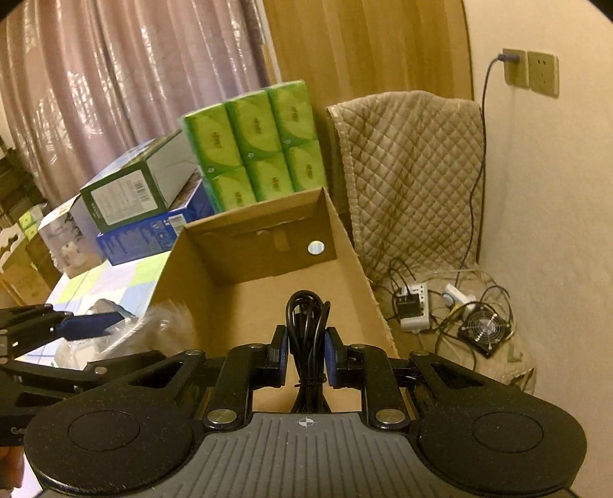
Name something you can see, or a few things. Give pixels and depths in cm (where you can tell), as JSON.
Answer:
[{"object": "bundled black power cable", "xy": [308, 326]}, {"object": "small fan", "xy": [485, 330], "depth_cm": 59.6}, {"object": "box", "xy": [268, 303], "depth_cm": 41.9}]

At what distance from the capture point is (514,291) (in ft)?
2.087

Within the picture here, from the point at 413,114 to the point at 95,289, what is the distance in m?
0.863

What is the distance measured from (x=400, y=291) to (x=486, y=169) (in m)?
0.427

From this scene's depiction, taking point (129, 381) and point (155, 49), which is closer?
point (129, 381)

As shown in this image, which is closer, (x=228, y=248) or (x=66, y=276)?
(x=228, y=248)

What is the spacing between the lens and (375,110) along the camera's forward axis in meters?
0.577

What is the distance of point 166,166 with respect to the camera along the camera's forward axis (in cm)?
55.4

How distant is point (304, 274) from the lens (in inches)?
17.70

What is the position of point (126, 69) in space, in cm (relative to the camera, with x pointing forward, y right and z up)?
(103.0, -94.3, 103.2)

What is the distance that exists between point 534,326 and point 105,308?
3.157 ft

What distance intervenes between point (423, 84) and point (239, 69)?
97.2cm

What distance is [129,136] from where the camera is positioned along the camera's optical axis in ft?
4.114

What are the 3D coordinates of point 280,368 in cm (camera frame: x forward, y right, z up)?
(9.1, -0.8, -3.4)

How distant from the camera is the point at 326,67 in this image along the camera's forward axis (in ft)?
1.779

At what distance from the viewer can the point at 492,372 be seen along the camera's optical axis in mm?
534

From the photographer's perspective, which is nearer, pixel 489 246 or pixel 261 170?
pixel 261 170

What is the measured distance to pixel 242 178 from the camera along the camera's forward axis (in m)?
0.541
